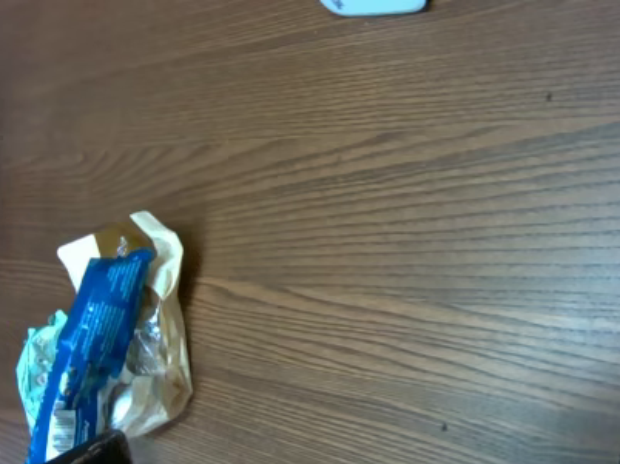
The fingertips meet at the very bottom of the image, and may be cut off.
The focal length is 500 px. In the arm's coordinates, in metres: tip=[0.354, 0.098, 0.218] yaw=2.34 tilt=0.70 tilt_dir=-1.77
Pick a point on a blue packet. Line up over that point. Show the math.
Blue packet: at (96, 332)
Spot straight below the gripper: (538, 379)
Error right in the image: about -0.307 m
Error up in the image: about 0.029 m
Image right, in the arm's axes = (cos(yaw), sin(yaw)) = (cos(2.34), sin(2.34)) = (-0.696, 0.718)
Image up, in the arm's axes = (-sin(yaw), cos(yaw)) = (-0.718, -0.696)
Move = error right * image right + error up * image up = -0.307 * (-0.696, 0.718) + 0.029 * (-0.718, -0.696) = (0.193, -0.241) m
New position = tip + move = (0.354, 0.098) + (0.193, -0.241) = (0.547, -0.143) m
Length of the move = sqrt(0.193^2 + (-0.241)^2) = 0.309 m
Already lined up (within 0.02 m)? 0.309 >= 0.02, so no
